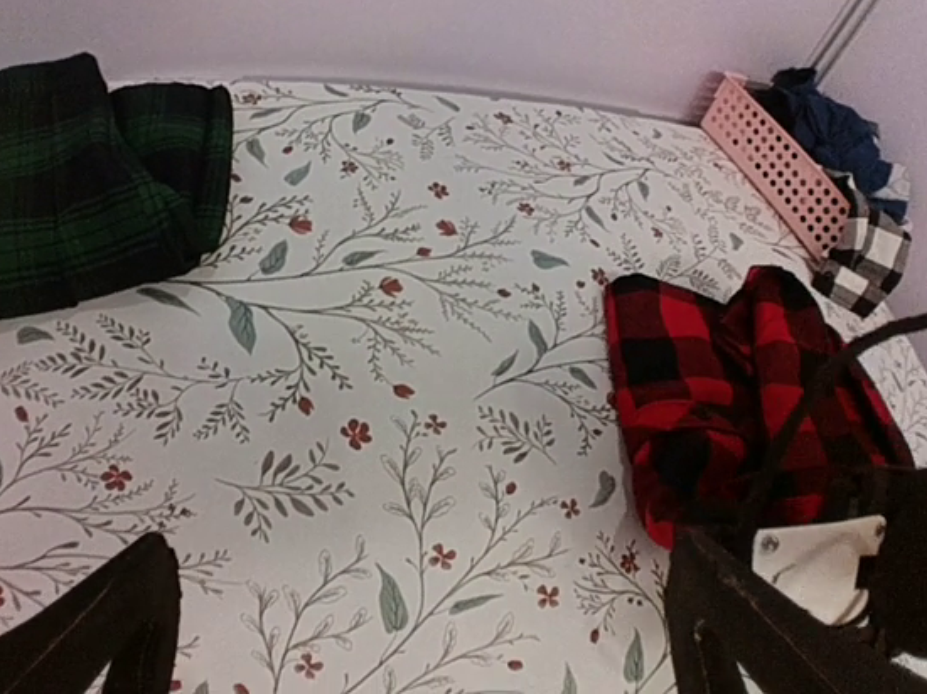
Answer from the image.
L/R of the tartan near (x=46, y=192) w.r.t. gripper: Left.
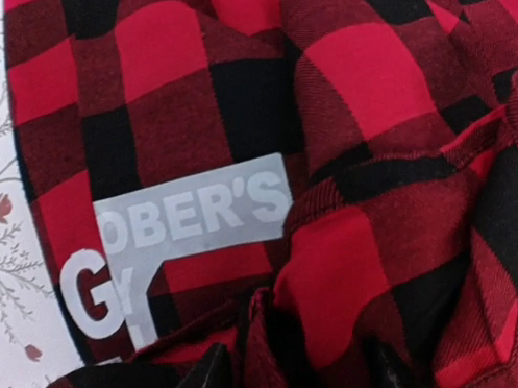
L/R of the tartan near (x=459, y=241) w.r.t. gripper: Right.
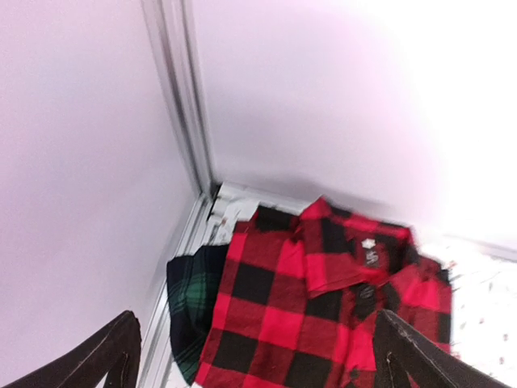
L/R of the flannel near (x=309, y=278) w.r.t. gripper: Right.
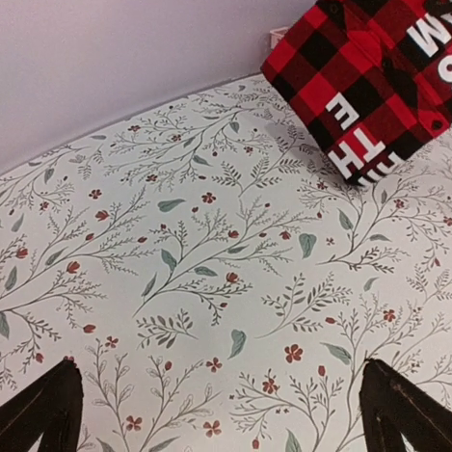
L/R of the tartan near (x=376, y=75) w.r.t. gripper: Right.
